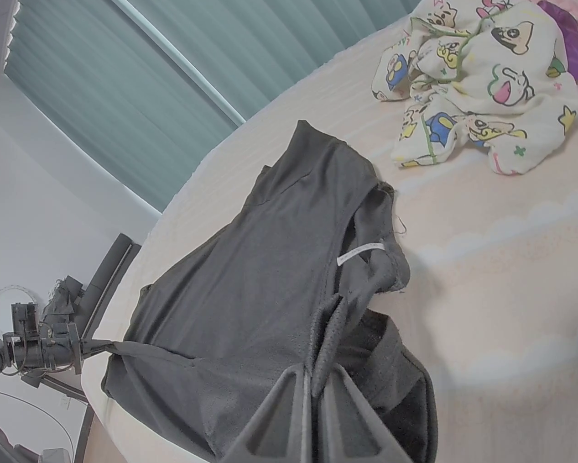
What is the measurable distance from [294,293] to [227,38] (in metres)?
1.666

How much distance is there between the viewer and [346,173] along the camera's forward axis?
23.9cm

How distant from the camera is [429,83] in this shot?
23.0 cm

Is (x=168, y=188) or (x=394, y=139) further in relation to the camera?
(x=168, y=188)

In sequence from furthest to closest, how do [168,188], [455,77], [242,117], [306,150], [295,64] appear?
1. [168,188]
2. [242,117]
3. [295,64]
4. [306,150]
5. [455,77]

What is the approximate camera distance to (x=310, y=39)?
118.0 centimetres

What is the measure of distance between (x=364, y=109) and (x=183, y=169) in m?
2.089

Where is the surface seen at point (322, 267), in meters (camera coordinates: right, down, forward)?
(0.027, 0.029, 0.189)

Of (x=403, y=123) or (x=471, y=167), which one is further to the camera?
(x=403, y=123)

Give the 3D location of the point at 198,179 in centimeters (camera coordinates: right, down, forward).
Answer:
(-42.4, -24.2, 106.5)

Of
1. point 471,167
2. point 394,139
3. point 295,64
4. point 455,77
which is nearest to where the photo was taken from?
point 471,167

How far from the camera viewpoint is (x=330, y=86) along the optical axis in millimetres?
605

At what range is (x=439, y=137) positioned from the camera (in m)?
0.174

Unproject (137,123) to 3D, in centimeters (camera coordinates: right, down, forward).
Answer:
(-129.5, -92.3, 173.8)

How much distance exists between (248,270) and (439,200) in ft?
0.658

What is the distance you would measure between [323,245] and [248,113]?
167.2cm

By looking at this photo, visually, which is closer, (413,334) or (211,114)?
(413,334)

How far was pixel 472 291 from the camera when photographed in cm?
11.1

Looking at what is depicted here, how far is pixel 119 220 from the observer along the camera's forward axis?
2.239 meters

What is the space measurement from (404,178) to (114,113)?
2394 millimetres

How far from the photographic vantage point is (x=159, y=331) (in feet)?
1.046

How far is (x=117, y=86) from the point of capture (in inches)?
58.53

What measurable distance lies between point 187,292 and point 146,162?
7.346 feet
